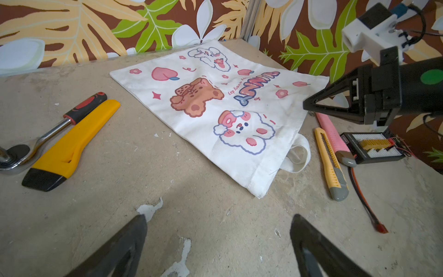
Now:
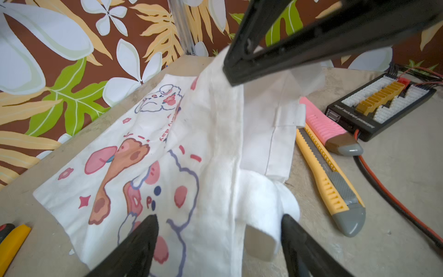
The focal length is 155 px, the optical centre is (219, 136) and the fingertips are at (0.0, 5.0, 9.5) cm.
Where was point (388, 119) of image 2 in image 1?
[375, 157]
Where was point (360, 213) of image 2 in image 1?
[346, 192]
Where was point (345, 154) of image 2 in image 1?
[344, 163]
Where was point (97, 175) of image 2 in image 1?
[163, 83]
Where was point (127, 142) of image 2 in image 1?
[205, 80]
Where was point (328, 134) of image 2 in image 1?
[339, 148]
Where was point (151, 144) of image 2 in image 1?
[222, 91]
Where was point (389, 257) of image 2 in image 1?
[351, 218]
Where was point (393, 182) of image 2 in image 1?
[364, 190]
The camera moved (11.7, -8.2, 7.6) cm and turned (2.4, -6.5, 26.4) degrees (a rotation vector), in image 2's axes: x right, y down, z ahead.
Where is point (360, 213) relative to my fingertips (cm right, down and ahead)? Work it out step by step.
Same point in image 1: (346, 192)
Lens distortion: small
Without the rotation = (346, 192) rotated by (-2.4, 6.5, -26.4) degrees = (395, 131)
Disparity in y = 131 - 213 = -82 px
Pixels from centre = 131 - 136 = -5 px
Depth = (focal length * move down - pixels from centre * move ahead) / disparity = (155 * (-8.2) - (-5) * 7.6) / (-82) = (-1271 - (-38)) / (-82) = -1233 / (-82) = 15.0 cm
Right of the camera ~ 13.7 cm
Down from the camera ~ 7.0 cm
Offset = (right, down, depth) - fingertips = (13.7, 7.0, 15.0) - (0.0, 5.0, 9.5) = (13.7, 2.0, 5.5) cm
Would the fingertips close on that exact spot? no
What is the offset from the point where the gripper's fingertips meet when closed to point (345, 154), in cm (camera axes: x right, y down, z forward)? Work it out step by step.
Same point in image 1: (344, 163)
Lens distortion: small
Without the rotation = (344, 163) rotated by (-2.4, 6.5, -26.4) degrees = (376, 103)
Disparity in y = 103 - 154 = -51 px
Pixels from centre = 103 - 136 = -33 px
Depth = (focal length * move down - pixels from centre * move ahead) / disparity = (155 * (-8.2) - (-33) * 7.6) / (-51) = (-1271 - (-250.8)) / (-51) = -1020.2 / (-51) = 20.0 cm
Right of the camera = (x - centre x) * depth / focal length = (345 - 219) * 20.0 / 155 = 16.3 cm
Down from the camera = (y - centre y) * depth / focal length = (154 - 136) * 20.0 / 155 = 2.3 cm
Offset = (right, down, depth) - fingertips = (16.3, 2.3, 20.0) - (0.0, 5.0, 9.5) = (16.3, -2.7, 10.5) cm
Would the fingertips close on that exact spot? no
